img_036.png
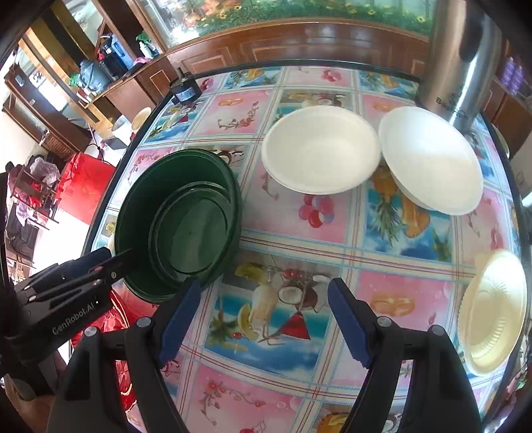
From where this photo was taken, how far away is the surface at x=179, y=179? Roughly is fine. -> 25cm.
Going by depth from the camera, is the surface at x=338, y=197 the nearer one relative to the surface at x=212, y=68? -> Yes.
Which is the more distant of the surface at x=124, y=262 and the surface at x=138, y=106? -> The surface at x=138, y=106.
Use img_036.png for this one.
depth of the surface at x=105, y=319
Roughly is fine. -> 23cm.
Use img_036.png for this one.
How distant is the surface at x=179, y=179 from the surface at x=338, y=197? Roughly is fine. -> 20cm.
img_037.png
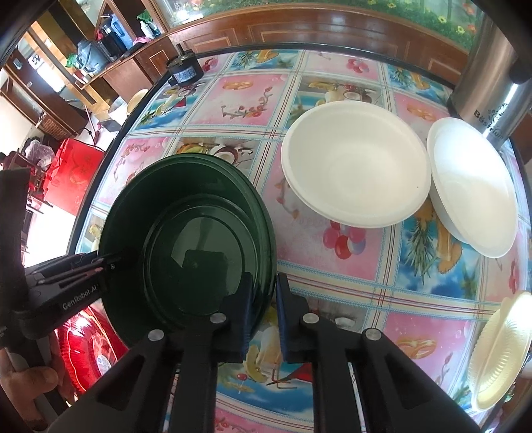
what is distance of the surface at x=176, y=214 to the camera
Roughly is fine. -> 20cm.
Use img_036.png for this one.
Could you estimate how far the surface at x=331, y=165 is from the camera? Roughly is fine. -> 23cm.
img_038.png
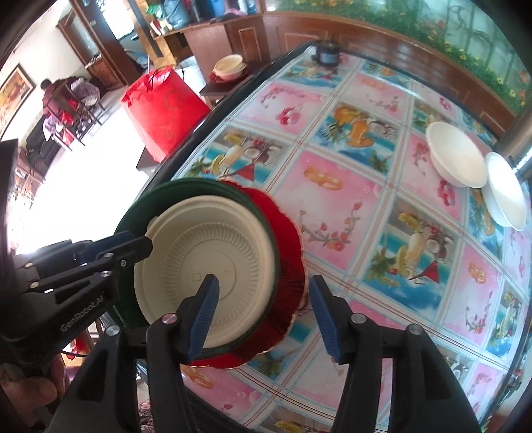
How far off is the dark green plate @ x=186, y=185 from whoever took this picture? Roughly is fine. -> 19cm.
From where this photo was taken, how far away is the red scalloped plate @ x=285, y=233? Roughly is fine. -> 20cm.
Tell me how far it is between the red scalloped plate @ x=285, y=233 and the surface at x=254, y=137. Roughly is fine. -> 18cm.
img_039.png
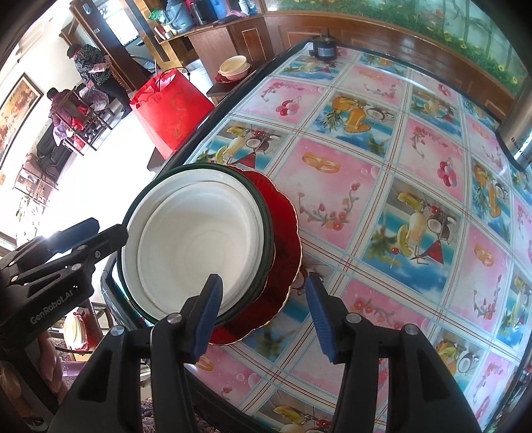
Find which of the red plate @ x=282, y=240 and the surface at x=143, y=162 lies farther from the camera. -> The surface at x=143, y=162.
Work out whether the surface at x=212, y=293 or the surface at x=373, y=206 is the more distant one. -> The surface at x=373, y=206.
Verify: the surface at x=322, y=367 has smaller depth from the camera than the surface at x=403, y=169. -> Yes.
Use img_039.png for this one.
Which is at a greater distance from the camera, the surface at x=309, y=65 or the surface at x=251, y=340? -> The surface at x=309, y=65.
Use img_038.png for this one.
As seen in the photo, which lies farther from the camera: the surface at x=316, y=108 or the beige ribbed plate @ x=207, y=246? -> The surface at x=316, y=108.
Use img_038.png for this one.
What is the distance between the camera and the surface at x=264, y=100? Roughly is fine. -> 33cm.
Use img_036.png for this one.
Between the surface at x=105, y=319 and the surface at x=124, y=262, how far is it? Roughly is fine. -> 22cm.
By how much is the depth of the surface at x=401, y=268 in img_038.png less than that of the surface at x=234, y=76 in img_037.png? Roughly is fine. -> 8cm.
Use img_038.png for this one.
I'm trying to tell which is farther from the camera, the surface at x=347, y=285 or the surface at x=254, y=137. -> The surface at x=254, y=137.
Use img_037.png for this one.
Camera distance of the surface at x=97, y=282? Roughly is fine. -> 13cm.
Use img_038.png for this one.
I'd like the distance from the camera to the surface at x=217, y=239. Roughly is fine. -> 20cm.
